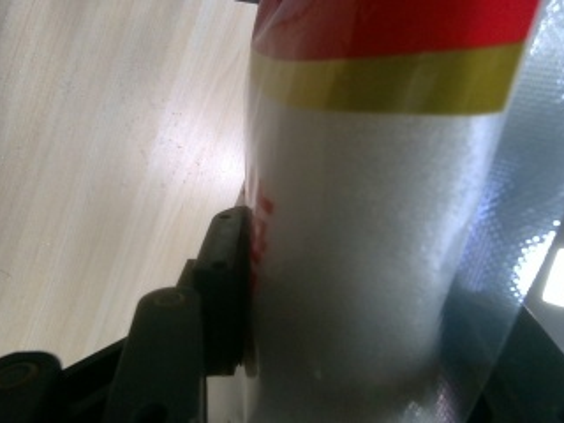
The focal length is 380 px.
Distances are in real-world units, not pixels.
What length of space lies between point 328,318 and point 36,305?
19.8cm

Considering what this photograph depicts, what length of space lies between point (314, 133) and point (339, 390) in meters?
0.04

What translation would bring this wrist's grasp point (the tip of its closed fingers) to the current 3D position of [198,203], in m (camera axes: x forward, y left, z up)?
(0.226, 0.080, 0.014)

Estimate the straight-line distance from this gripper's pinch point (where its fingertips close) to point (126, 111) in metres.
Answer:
0.16

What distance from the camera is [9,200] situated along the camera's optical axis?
0.550ft

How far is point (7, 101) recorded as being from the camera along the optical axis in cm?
15.4

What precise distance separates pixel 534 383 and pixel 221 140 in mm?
312

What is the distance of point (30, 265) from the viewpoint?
189mm

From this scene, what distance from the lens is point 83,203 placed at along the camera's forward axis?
210 mm

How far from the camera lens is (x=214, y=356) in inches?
3.02

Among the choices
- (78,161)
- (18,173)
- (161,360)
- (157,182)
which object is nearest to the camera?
(161,360)

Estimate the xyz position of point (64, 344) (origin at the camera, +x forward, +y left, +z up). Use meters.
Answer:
(0.230, 0.134, -0.082)

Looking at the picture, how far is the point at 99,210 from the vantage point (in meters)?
0.22

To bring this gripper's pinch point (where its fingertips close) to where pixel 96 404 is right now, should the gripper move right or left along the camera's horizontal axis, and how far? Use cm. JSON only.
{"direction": "left", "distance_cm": 3.6}

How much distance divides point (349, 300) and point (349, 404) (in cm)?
2.0

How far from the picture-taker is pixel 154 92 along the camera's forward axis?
23.6 cm

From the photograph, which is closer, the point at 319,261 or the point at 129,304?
the point at 319,261

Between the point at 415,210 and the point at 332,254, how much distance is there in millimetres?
14

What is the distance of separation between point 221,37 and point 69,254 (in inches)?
7.42

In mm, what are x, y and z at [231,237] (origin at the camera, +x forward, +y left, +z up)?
(88, 12, -6)

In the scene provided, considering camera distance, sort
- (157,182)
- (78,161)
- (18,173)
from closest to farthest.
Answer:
(18,173), (78,161), (157,182)

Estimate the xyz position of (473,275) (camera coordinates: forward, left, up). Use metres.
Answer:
(0.059, -0.029, -0.010)

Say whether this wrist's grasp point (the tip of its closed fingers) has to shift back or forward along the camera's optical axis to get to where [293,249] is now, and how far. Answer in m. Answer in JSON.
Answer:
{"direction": "back", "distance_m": 0.048}

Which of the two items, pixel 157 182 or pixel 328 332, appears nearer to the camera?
pixel 328 332

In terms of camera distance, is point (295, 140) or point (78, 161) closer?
point (295, 140)

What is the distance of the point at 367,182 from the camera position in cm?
5.6

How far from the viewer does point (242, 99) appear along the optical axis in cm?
35.0
